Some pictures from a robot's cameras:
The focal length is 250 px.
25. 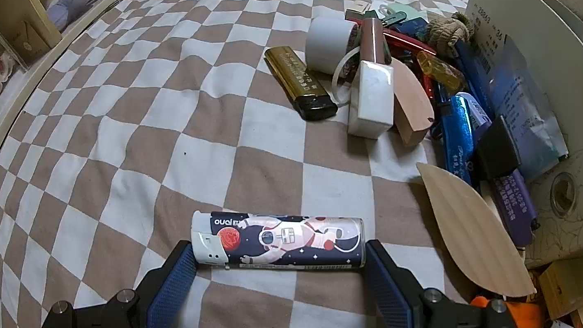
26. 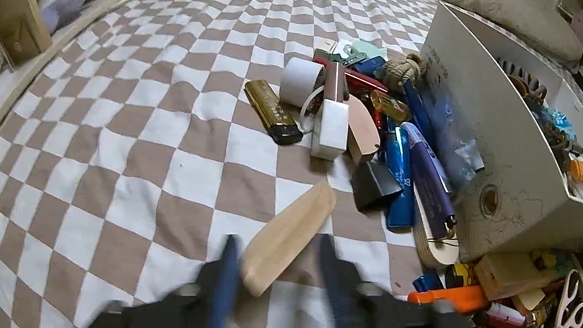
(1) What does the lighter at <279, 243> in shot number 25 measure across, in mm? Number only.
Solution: 23
